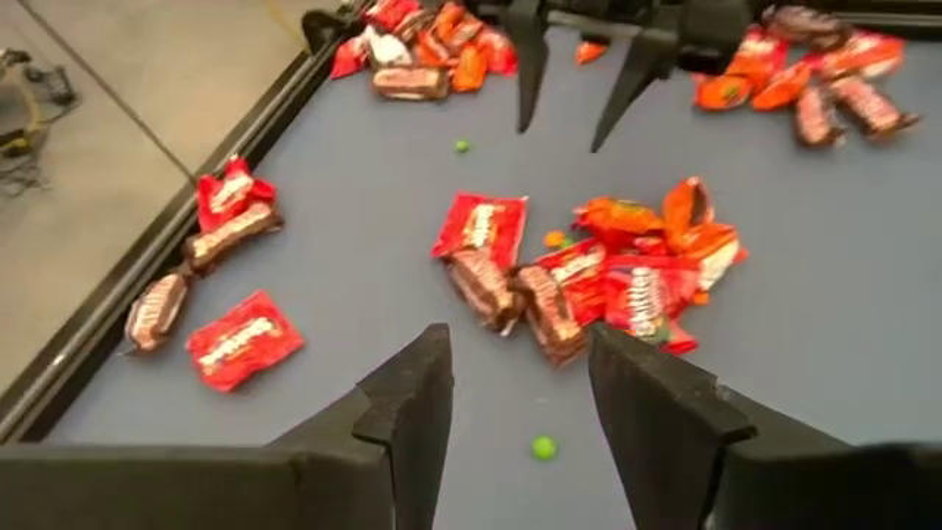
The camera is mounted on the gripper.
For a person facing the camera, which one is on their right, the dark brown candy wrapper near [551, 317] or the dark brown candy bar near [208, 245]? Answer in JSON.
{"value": "the dark brown candy bar"}
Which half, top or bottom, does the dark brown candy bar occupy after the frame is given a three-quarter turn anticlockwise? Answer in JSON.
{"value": "top"}
